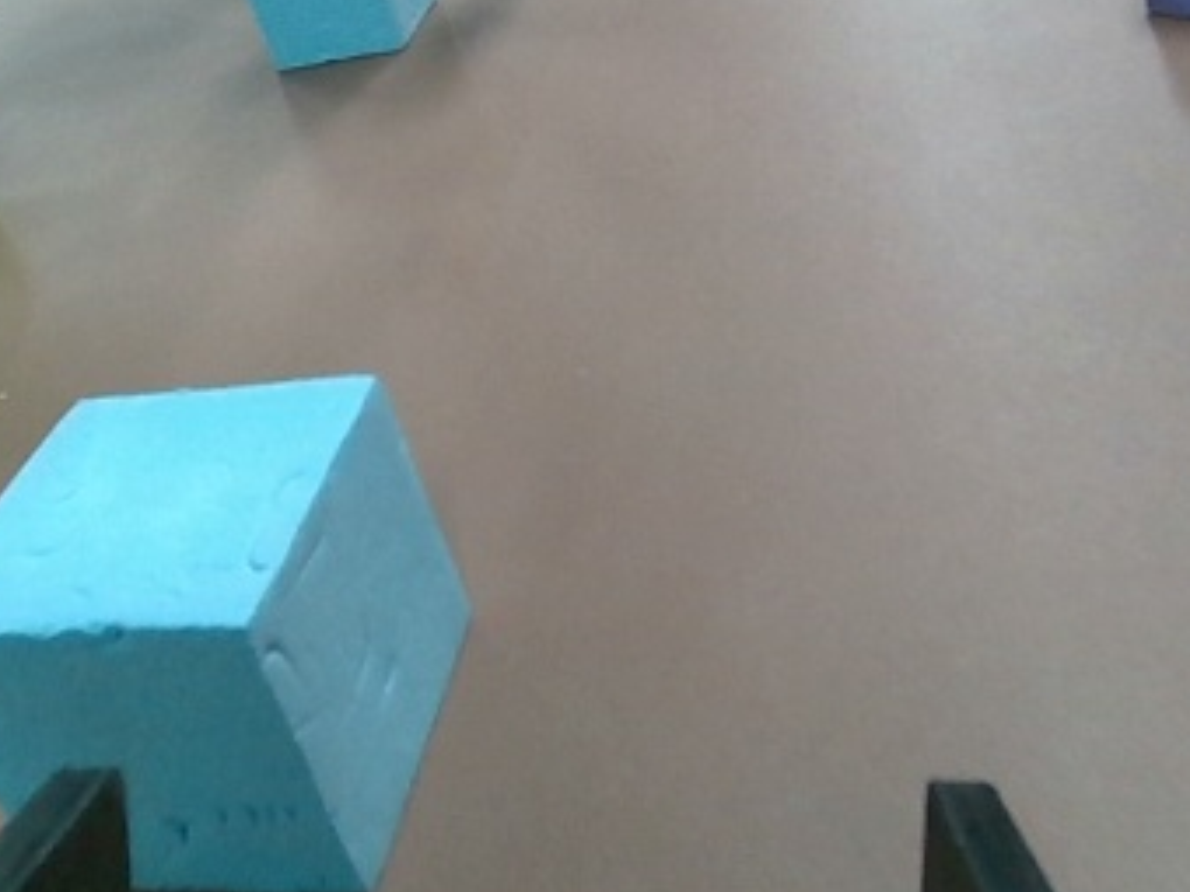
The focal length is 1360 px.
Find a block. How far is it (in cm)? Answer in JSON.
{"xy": [204, 603], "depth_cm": 18.8}
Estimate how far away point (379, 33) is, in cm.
55.7
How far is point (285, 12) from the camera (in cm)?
55.7
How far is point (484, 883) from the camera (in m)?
0.211
